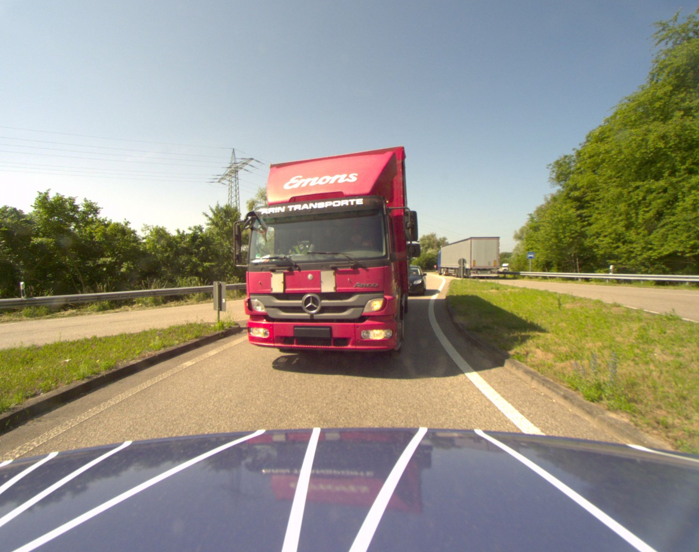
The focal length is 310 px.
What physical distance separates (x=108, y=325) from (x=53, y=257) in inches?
433

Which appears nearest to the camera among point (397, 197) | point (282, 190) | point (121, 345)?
point (282, 190)

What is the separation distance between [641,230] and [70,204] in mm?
37592

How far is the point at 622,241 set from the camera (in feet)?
101

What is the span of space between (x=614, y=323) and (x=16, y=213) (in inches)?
951

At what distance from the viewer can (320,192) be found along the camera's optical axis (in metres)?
4.73

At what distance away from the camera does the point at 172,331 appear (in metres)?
7.22

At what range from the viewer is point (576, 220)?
32787 mm

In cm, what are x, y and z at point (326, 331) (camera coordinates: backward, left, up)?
(-420, 34, -74)

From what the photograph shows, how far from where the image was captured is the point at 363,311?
4124 mm

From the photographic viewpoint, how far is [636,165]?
25018 millimetres

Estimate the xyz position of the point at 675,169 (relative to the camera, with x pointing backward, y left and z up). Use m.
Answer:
(-23.34, -21.45, 7.14)

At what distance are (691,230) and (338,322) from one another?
2811 centimetres

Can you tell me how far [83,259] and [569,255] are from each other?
1677 inches

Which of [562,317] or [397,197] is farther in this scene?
[562,317]

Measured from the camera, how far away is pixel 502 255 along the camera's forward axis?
29.8 meters

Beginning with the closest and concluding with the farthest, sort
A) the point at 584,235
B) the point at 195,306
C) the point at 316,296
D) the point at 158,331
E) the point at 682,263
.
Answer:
the point at 316,296 → the point at 158,331 → the point at 195,306 → the point at 682,263 → the point at 584,235

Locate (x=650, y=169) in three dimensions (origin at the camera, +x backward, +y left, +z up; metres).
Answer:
(-30.15, -25.74, 9.30)

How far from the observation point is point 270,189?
16.7 ft

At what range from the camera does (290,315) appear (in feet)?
13.9

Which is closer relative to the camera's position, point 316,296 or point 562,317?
point 316,296

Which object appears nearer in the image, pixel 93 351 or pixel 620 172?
pixel 93 351

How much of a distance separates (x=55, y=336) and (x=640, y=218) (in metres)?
34.1
